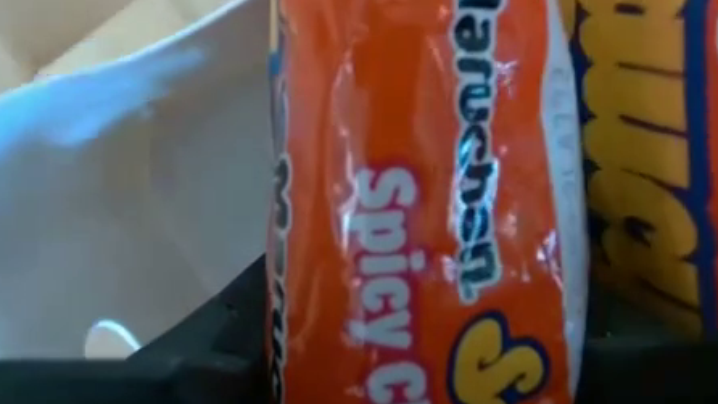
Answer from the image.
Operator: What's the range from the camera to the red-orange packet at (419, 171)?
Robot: approx. 5.4cm
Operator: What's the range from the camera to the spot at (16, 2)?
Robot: approx. 13.7cm
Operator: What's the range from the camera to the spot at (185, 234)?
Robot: approx. 15.0cm
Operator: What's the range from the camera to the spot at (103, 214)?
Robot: approx. 14.4cm
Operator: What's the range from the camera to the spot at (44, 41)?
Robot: approx. 14.0cm
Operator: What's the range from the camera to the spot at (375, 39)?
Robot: approx. 5.3cm
